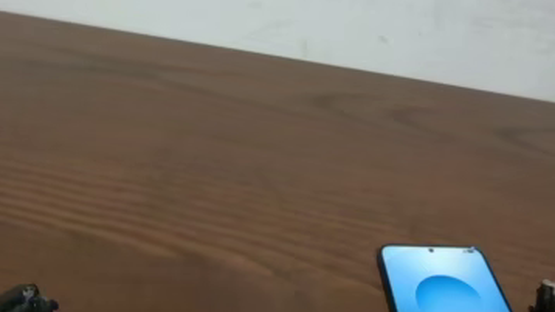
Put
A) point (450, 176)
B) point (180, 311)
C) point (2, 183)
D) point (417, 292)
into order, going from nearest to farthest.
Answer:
point (180, 311) < point (417, 292) < point (2, 183) < point (450, 176)

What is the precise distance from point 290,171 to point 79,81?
0.247 m

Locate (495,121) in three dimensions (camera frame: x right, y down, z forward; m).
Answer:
(0.232, -0.036, 0.525)

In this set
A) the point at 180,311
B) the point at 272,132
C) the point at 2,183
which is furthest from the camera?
the point at 272,132

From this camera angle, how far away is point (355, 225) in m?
0.369

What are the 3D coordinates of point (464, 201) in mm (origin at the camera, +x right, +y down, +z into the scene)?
(152, 36, 403)

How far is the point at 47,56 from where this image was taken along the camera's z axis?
0.554 metres

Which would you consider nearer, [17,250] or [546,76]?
[17,250]

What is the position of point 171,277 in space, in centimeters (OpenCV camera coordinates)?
(-6.5, 7.4, 31.5)

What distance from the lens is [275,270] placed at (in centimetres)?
32.6

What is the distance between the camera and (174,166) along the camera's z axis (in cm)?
41.0

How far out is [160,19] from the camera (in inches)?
24.18

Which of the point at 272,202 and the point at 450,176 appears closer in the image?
the point at 272,202

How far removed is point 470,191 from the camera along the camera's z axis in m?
0.414

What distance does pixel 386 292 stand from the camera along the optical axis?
1.043ft

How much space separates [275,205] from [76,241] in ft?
0.453

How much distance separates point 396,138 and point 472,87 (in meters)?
0.180

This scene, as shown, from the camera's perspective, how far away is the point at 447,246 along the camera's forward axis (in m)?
0.359

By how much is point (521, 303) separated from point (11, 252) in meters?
0.324

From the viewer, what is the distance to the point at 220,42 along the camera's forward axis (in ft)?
2.016

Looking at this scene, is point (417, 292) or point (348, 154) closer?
point (417, 292)

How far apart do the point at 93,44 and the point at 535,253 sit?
0.507 meters

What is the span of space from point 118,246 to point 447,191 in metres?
0.257
